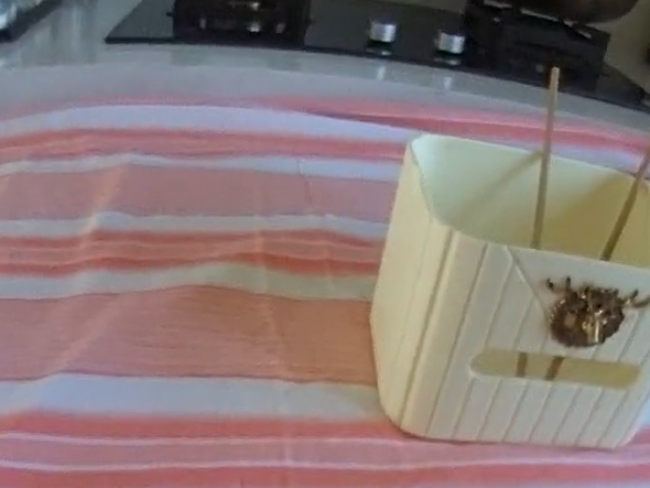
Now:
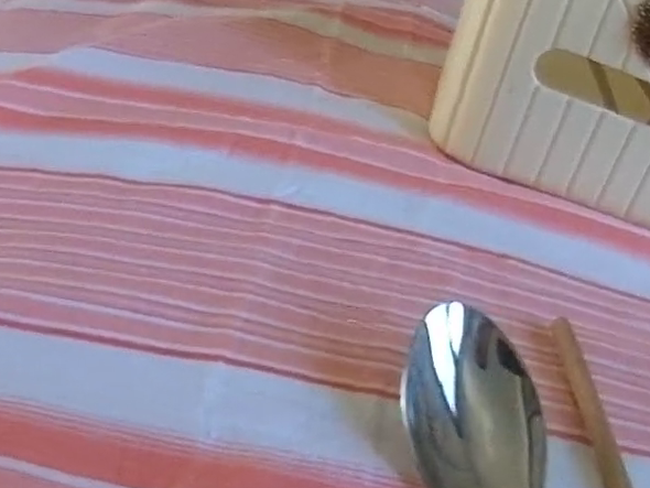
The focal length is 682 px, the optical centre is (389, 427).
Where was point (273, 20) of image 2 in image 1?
[207, 280]
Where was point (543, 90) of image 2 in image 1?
[479, 378]
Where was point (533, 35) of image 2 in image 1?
[468, 342]
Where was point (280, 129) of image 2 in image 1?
[267, 447]
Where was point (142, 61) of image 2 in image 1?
[118, 378]
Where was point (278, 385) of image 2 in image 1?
out of view
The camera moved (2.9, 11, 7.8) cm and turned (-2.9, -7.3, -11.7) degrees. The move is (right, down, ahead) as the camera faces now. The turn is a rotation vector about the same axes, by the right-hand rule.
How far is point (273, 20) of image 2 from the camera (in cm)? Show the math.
Match in image 1: (207, 280)
Lens distortion: too large to triangulate
Depth ≈ 35.2 cm
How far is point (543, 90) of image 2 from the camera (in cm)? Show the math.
Match in image 1: (479, 378)
Lens distortion: too large to triangulate
Depth ≈ 25.0 cm
